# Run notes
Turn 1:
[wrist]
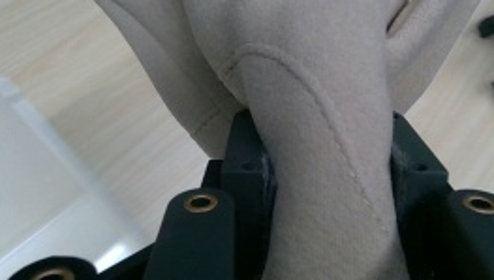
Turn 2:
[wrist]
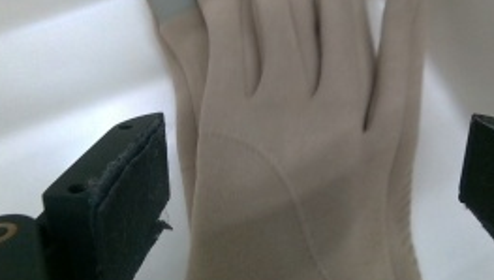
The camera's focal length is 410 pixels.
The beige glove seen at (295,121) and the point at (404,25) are 7cm apart.
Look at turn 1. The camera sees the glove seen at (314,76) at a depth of 8cm.
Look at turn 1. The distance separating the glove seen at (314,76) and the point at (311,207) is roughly 3cm.
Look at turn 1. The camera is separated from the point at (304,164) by 8cm.
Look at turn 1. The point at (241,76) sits 10cm from the camera.
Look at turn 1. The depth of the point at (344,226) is 8cm.
